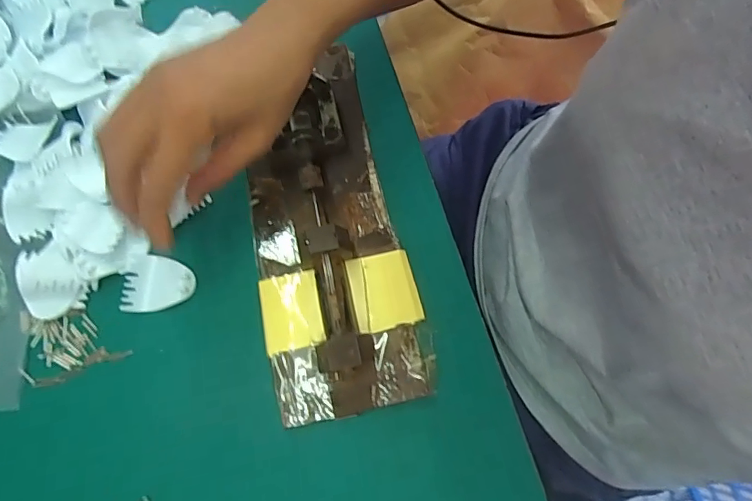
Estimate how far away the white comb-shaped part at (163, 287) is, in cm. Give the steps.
Edges: (123, 285), (196, 284)
True size ≈ 5.2 cm
Apparent size = √((196 - 123)² + (285 - 284)²) = 73 px
Focal length ≈ 470 px
Distance = focal length · true size / apparent size = 470 · 5.2 / 73 = 33.5 cm
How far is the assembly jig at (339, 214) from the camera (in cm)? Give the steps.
Edges: (332, 48), (409, 401)
True size ≈ 25.2 cm
Apparent size = √((409 - 332)² + (401 - 48)²) = 361 px
Distance = focal length · true size / apparent size = 470 · 25.2 / 361 = 32.8 cm
